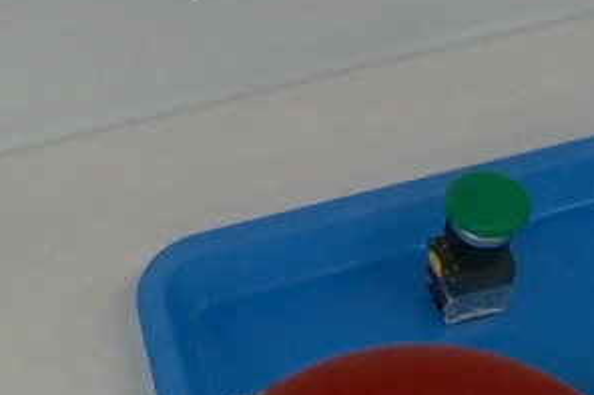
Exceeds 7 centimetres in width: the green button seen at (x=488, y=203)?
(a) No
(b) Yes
(a)

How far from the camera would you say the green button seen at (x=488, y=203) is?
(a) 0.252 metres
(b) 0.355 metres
(b)

